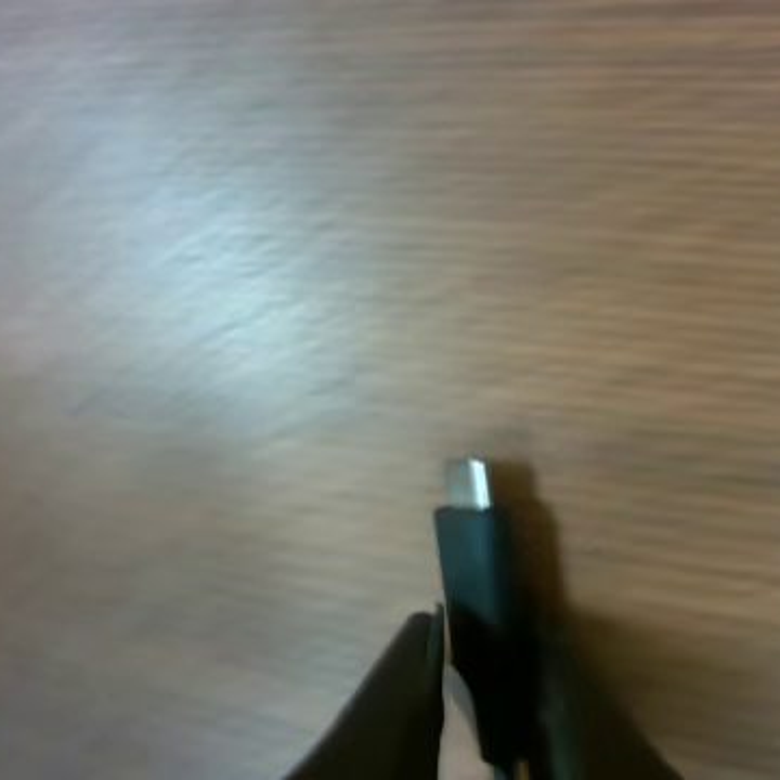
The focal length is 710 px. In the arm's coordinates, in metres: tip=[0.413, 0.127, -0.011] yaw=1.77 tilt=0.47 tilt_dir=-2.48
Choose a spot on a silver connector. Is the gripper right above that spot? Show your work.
Silver connector: pixel (466, 473)
Going straight down, the gripper lands at: (485, 646)
Gap right in the picture ≈ -0.004 m
Gap up in the picture ≈ 0.023 m
Picture right, in the arm's axes = (cos(yaw), sin(yaw)) = (cos(1.77), sin(1.77)) = (-0.198, 0.980)
Picture up, in the arm's axes = (-sin(yaw), cos(yaw)) = (-0.980, -0.198)
Move = gap right * picture right + gap up * picture up = -0.004 * (-0.198, 0.980) + 0.023 * (-0.980, -0.198) = (-0.022, -0.008) m
Target = tip + move = (0.413, 0.127) + (-0.022, -0.008) = (0.391, 0.119) m
Length of the move = sqrt((-0.022)^2 + (-0.008)^2) = 0.023 m
Lined up (within 0.02 m)? 0.023 >= 0.02, so no
